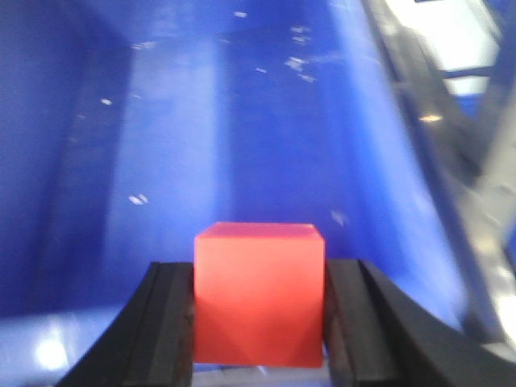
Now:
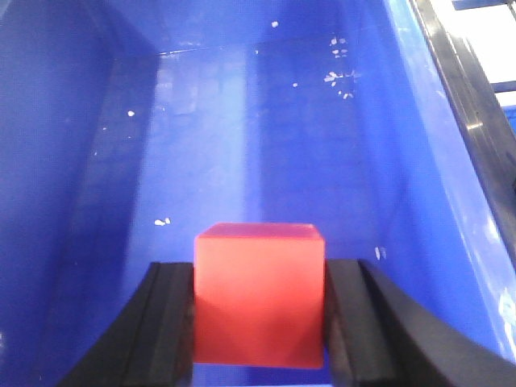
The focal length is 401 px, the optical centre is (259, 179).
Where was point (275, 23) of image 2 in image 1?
[241, 14]
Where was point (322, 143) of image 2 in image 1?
[287, 122]
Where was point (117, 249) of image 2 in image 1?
[98, 227]
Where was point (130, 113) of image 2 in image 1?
[105, 101]
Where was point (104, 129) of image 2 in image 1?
[81, 117]
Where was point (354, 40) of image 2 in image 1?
[313, 28]
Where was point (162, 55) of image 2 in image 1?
[135, 46]
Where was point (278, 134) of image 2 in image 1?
[247, 116]
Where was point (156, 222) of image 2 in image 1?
[135, 200]
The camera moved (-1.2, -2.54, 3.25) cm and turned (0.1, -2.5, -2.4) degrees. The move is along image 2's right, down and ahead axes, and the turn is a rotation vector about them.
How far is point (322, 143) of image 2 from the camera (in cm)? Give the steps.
Match in image 1: (287, 122)
Lens distortion: small
Without the rotation = (287, 122) rotated by (-0.1, 2.5, 2.4) degrees = (307, 124)
Disparity in y = 124 - 143 = -19 px
Pixels from centre = 124 - 179 = -55 px
Depth = (focal length * move down - pixels from centre * move ahead) / disparity = (401 * (-2.54) - (-55) * 3.25) / (-19) = (-1018.54 - (-178.75)) / (-19) = -839.79 / (-19) = 44.2 cm
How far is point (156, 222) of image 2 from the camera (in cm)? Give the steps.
Match in image 1: (135, 200)
Lens distortion: small
Without the rotation = (135, 200) rotated by (-0.1, 2.5, 2.4) degrees = (153, 196)
Disparity in y = 196 - 222 = -26 px
Pixels from centre = 196 - 179 = 17 px
Depth = (focal length * move down - pixels from centre * move ahead) / disparity = (401 * (-2.54) - 17 * 3.25) / (-26) = (-1018.54 - 55.25) / (-26) = -1073.79 / (-26) = 41.3 cm
